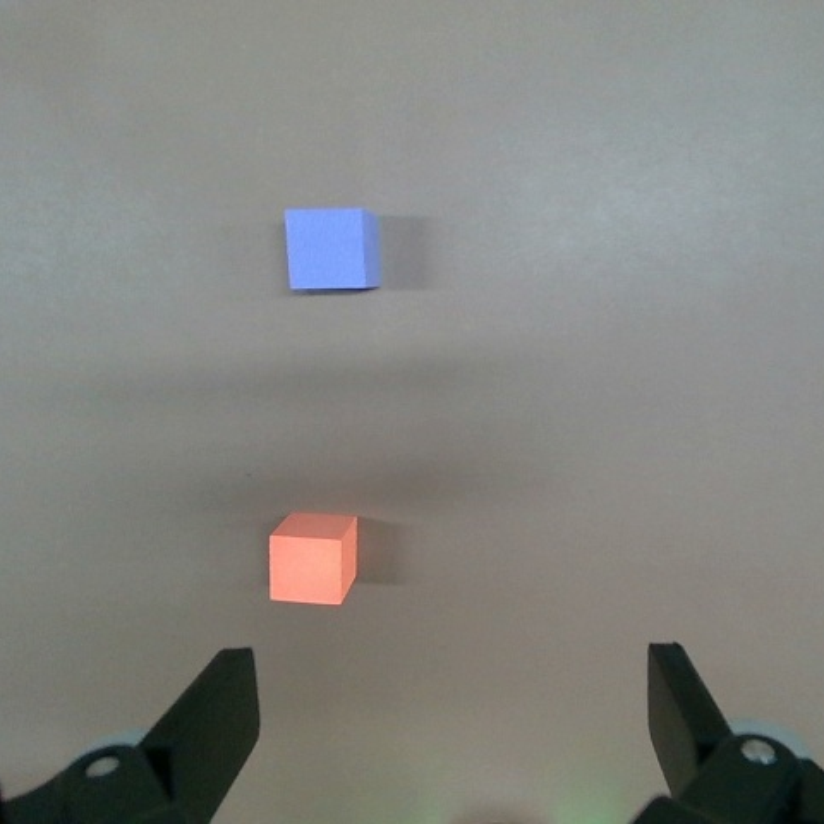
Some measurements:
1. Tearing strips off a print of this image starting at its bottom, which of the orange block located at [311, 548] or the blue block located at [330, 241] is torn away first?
The orange block.
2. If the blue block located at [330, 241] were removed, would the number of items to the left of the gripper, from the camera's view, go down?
Yes.
